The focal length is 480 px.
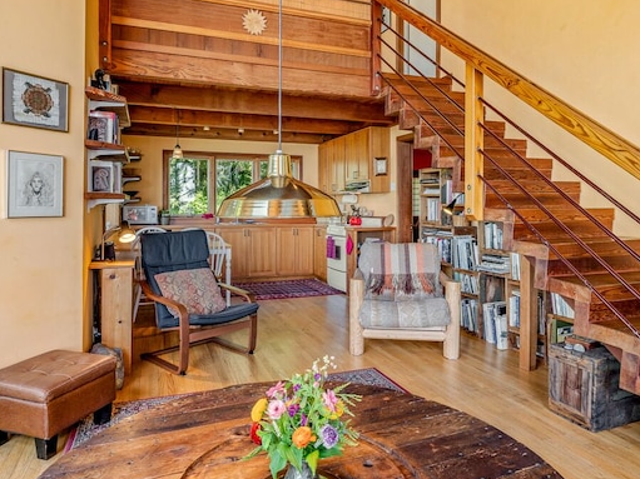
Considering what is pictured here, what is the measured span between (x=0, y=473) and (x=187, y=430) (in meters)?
1.41

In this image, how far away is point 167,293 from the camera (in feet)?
12.8

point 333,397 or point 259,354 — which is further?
point 259,354

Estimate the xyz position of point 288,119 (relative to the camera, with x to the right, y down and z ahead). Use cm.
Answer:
(-38, -152, 583)

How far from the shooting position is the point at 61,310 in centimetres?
296

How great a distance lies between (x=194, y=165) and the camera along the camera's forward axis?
756 cm

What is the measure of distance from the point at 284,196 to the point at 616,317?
2.04 m

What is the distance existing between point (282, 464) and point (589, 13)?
3851mm

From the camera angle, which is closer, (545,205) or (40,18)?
(40,18)

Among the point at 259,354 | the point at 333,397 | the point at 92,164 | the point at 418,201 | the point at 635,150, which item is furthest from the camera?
the point at 418,201

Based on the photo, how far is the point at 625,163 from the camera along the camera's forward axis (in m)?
2.19

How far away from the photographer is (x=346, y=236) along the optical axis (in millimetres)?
6021

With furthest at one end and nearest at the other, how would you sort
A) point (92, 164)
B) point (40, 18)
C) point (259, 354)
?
point (259, 354) > point (92, 164) > point (40, 18)

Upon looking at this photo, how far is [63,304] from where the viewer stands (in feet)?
9.73

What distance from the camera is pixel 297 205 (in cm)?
160

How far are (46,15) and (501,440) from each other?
3.16 meters

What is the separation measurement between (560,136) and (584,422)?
2179mm

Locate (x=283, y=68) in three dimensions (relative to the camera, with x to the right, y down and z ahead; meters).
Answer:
(-0.31, -1.52, 4.06)

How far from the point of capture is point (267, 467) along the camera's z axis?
4.65 feet

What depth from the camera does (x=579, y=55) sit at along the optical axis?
11.8 ft

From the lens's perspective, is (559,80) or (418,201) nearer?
(559,80)

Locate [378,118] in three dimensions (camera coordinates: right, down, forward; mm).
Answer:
(692, -1442, 5460)

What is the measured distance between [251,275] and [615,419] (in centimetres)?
535
